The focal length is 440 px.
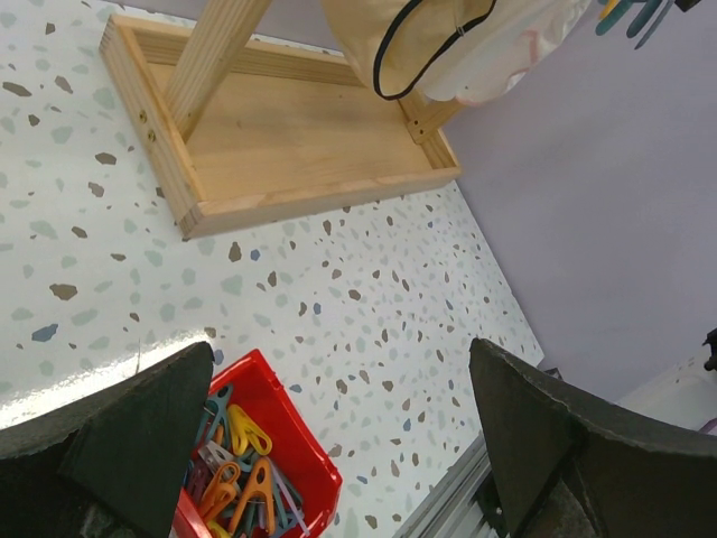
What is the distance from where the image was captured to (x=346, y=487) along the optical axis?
1.562ft

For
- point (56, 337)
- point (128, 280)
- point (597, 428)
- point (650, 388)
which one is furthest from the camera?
point (650, 388)

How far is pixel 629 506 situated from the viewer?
62 mm

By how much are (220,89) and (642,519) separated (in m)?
0.626

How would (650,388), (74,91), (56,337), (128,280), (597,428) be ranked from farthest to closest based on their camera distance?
(650,388)
(74,91)
(128,280)
(56,337)
(597,428)

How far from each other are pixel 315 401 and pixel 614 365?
62.3cm

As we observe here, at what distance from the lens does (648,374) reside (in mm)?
787

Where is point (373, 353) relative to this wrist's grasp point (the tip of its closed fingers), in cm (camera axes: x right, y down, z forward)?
(1.9, 8.3, 43.3)

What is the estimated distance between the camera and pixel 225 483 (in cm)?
34.5

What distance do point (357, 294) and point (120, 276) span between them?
29.8 cm

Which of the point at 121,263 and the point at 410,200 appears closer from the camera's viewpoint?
the point at 121,263

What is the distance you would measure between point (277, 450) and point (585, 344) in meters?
0.676

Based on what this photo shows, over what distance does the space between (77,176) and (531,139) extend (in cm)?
73.6

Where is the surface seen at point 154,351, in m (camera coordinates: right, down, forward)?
(-0.194, 0.072, 0.399)

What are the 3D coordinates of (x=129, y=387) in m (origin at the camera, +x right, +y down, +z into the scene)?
(-0.055, 0.026, 0.100)

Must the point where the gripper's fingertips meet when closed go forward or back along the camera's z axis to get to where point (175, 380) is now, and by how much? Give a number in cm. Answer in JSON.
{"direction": "back", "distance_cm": 3.3}

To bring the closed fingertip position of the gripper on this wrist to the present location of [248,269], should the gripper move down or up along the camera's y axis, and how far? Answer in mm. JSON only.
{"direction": "up", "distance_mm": 28}

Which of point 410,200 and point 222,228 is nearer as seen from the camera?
point 222,228

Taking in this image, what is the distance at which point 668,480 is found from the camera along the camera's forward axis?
5.4cm

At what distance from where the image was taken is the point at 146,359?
0.392 metres

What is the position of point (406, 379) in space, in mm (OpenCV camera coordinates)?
(56, 147, 603)

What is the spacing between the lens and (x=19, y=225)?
0.366m

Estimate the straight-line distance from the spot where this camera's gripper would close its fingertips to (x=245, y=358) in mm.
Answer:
247

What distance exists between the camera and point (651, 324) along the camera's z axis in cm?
76.6

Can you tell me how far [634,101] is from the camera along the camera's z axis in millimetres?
706

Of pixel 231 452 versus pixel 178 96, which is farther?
pixel 178 96

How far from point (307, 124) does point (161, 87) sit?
0.712ft
